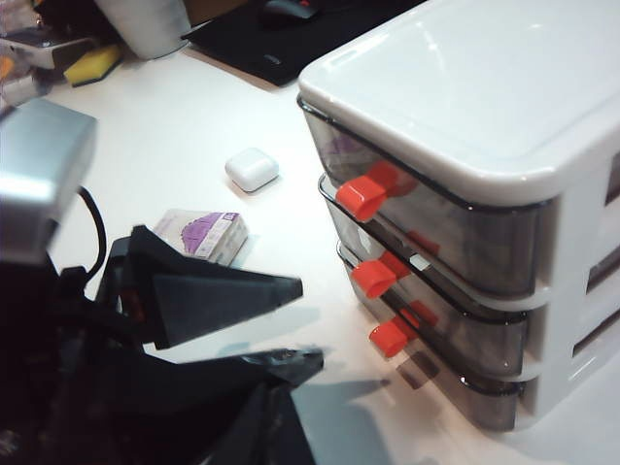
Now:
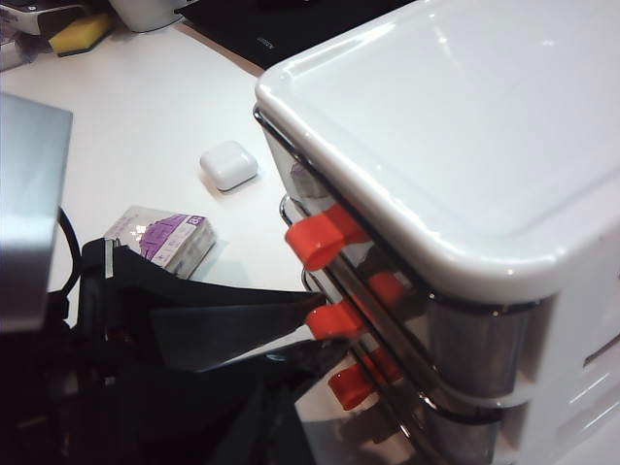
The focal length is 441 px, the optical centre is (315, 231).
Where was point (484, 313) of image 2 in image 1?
[506, 212]
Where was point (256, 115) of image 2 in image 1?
[299, 103]
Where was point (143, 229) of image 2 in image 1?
[183, 227]
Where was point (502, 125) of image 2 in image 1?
[506, 86]
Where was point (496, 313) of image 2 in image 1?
[515, 211]
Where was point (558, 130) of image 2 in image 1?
[550, 84]
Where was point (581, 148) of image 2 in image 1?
[568, 94]
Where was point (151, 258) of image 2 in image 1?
[194, 250]
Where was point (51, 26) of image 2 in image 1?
[65, 59]
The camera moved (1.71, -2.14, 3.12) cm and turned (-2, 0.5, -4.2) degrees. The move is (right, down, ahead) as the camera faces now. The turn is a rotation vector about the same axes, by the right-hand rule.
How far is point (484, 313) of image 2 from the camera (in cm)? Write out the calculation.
Same point in image 1: (506, 212)
Lens distortion: small
Without the rotation = (506, 212) rotated by (2, -0.5, 4.2) degrees = (503, 211)
Disparity in y = 211 − 313 = -102 px
Pixels from centre = 211 − 231 = -20 px
Depth = (focal length × move down − pixels from centre × move ahead) / disparity = (441 × (-2.14) − (-20) × 3.12) / (-102) = (-943.74 − (-62.4)) / (-102) = -881.34 / (-102) = 8.6 cm
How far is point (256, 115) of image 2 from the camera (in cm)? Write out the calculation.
Same point in image 1: (299, 103)
Lens distortion: small
Without the rotation = (299, 103) rotated by (2, -0.5, 4.2) degrees = (305, 85)
Disparity in x = 305 − 256 = 49 px
Pixels from centre = 305 − 315 = -10 px
Depth = (focal length × move right − pixels from centre × move ahead) / disparity = (441 × 1.71 − (-10) × 3.12) / 49 = (754.11 − (-31.2)) / 49 = 785.31 / 49 = 16.0 cm
